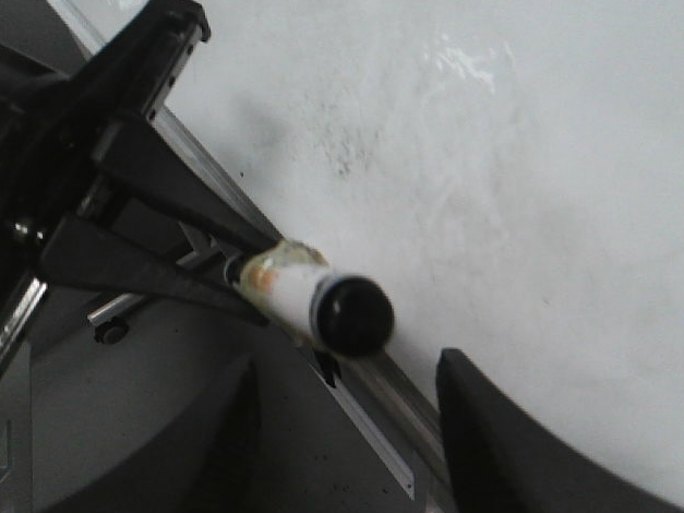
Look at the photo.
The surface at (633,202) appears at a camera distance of 171 millimeters.
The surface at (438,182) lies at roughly 221 millimeters from the camera.
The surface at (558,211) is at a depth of 188 millimeters.
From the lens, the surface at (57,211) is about 170 millimeters away.
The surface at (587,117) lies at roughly 179 millimeters from the camera.
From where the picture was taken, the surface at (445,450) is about 103 millimeters away.
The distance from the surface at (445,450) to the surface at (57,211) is 138 millimeters.
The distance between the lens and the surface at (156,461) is 74 millimeters.
